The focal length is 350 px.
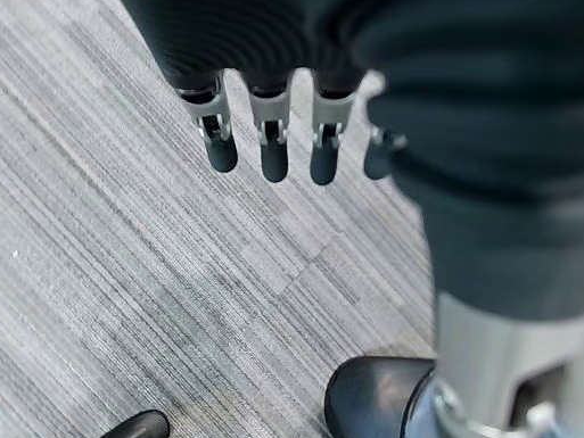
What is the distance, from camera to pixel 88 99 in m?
0.64

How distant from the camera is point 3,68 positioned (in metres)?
0.62

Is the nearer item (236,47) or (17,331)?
(236,47)

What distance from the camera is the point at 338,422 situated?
0.55 m

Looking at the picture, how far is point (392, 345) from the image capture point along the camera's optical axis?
0.65m

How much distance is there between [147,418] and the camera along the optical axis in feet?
1.75

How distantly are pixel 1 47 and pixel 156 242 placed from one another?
15.71 inches

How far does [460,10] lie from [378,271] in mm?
667

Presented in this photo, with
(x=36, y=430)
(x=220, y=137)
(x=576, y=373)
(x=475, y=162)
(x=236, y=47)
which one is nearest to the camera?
(x=475, y=162)

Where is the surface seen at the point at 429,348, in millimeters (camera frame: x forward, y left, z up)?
(667, -270, -255)

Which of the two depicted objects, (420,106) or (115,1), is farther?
(115,1)

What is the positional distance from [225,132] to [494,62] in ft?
0.46

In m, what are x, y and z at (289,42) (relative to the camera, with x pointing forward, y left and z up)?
(0.068, 0.000, 0.032)

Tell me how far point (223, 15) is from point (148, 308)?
1.929ft

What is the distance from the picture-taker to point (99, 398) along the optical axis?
1.782 ft

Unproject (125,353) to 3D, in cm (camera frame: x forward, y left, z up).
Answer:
(56.3, 25.1, -20.5)

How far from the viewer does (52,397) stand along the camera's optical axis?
53.3cm

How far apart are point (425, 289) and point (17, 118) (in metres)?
0.77

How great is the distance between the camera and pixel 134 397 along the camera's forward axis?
0.55 metres

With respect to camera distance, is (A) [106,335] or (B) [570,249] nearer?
(B) [570,249]

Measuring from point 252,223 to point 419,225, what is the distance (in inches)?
13.79

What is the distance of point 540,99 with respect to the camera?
41mm

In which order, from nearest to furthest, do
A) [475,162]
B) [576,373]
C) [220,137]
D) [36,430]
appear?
1. [475,162]
2. [576,373]
3. [220,137]
4. [36,430]
